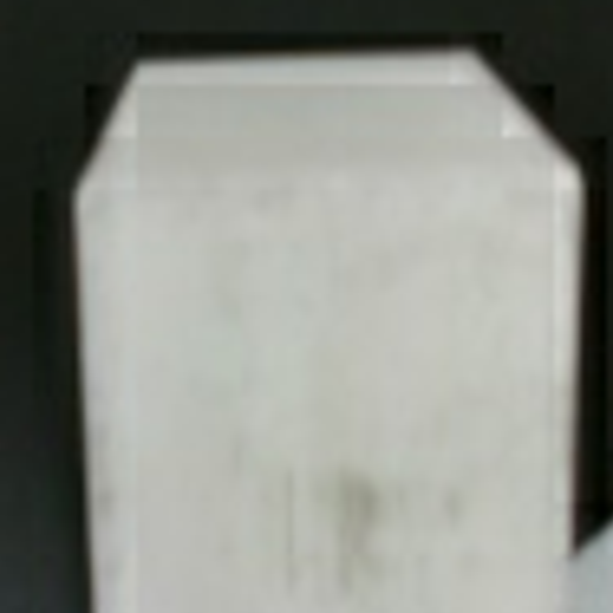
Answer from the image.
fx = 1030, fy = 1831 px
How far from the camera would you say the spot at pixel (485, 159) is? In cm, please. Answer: 6.1 cm
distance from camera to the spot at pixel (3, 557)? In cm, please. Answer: 9.5 cm
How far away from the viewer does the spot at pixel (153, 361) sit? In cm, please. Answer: 5.8 cm
